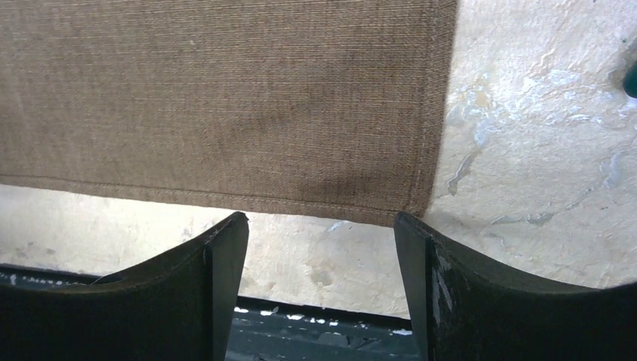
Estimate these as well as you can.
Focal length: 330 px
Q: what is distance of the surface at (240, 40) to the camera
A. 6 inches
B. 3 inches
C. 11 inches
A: A. 6 inches
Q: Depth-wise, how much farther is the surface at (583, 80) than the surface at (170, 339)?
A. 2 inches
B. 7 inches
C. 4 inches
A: A. 2 inches
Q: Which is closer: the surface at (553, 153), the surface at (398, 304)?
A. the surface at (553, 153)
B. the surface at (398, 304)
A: A. the surface at (553, 153)
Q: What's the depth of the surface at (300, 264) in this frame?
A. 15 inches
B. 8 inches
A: B. 8 inches
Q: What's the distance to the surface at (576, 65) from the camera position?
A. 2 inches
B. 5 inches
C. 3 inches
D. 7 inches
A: B. 5 inches
